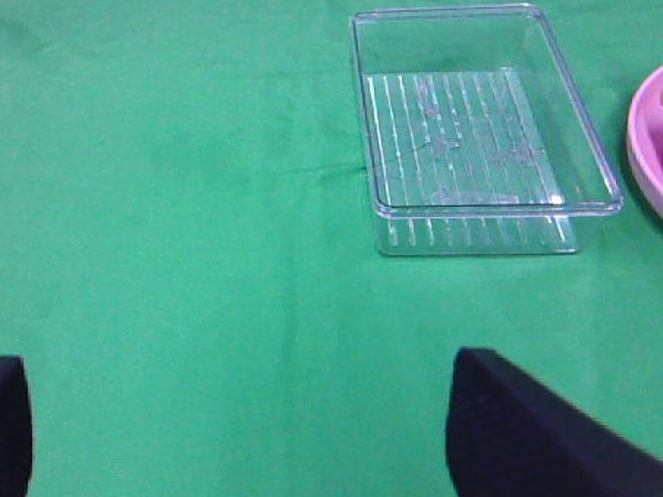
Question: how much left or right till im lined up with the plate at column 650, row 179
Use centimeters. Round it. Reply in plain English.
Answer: The left/right displacement of the plate at column 650, row 179 relative to the tool tip is 25 centimeters to the right.

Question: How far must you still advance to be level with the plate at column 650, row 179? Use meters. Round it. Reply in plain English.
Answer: The forward distance from the fingertips along the gripper's pointing direction to the plate at column 650, row 179 is 0.30 meters.

